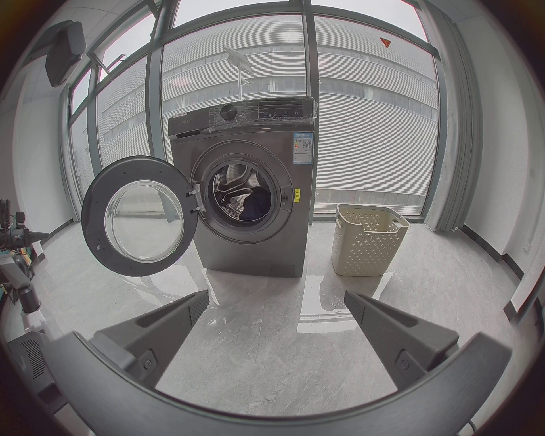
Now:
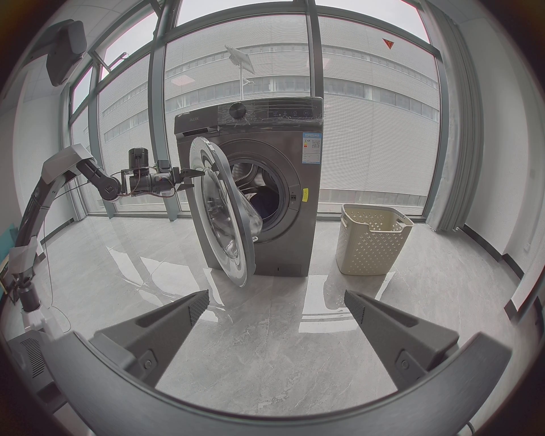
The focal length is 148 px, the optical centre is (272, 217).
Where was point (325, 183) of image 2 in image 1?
[322, 183]
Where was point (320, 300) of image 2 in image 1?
[316, 301]
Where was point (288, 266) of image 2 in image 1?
[282, 266]
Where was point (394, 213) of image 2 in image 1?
[389, 213]
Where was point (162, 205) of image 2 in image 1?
[160, 205]
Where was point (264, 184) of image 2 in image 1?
[258, 184]
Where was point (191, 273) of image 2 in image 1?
[189, 273]
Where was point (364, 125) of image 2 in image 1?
[361, 124]
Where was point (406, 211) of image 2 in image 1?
[404, 211]
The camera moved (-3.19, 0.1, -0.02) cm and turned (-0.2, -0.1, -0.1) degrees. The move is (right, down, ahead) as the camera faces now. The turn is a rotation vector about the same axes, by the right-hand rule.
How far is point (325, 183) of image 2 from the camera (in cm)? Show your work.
Match in image 1: (322, 183)
Lens distortion: small
Corrected for the turn = (322, 183) rotated by (0.2, 0.1, 0.1) degrees = (322, 183)
Shift in x = 322 − 325 = -3 px, too small to triangulate
Depth by eye ≈ 125.1 cm
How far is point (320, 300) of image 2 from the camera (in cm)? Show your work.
Match in image 1: (316, 301)
Lens distortion: too large to triangulate
Depth by eye ≈ 64.4 cm
